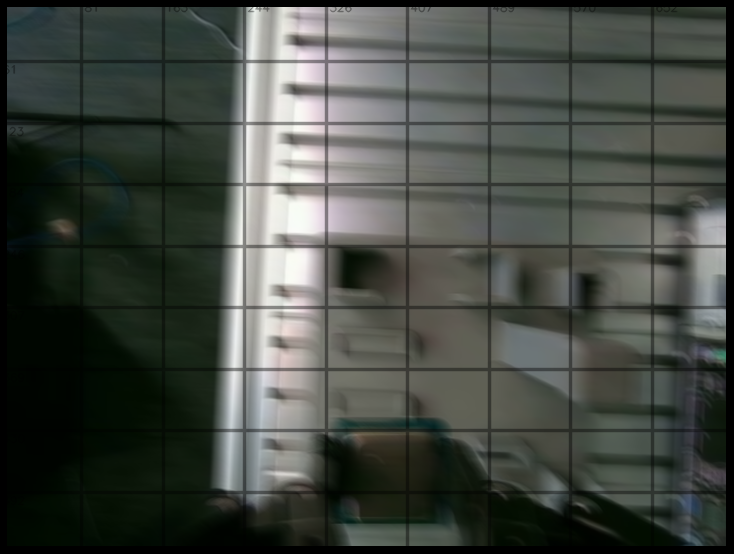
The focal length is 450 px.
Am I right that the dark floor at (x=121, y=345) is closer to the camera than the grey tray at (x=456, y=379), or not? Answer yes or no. No
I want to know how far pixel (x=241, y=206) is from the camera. 0.348 meters
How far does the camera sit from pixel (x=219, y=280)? 1.212 meters
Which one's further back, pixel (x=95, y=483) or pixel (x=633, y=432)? Pixel (x=95, y=483)
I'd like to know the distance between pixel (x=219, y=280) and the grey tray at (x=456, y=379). 0.994 meters
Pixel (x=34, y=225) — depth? 1.210 meters
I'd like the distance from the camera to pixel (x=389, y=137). 0.350 meters
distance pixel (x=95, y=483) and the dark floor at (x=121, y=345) 0.383 meters
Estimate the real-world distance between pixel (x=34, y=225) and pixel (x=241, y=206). 1.192 meters
